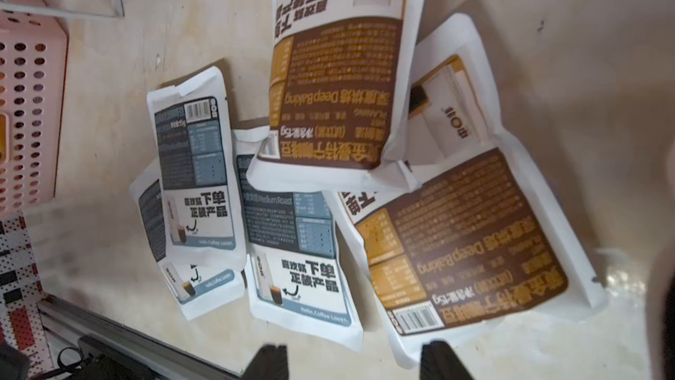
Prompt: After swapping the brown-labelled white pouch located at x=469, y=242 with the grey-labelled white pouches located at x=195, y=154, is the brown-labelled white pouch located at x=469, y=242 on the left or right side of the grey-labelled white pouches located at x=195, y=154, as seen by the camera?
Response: left

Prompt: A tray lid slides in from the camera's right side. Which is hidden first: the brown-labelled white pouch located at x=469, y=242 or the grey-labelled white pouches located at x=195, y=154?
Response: the brown-labelled white pouch

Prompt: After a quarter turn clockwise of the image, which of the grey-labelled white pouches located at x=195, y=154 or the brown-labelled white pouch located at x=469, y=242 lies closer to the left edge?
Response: the brown-labelled white pouch

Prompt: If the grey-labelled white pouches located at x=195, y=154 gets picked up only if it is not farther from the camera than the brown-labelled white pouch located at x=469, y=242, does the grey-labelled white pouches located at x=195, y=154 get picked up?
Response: no

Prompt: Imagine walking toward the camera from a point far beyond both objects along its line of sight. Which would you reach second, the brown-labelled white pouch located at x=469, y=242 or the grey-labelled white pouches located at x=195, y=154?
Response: the brown-labelled white pouch

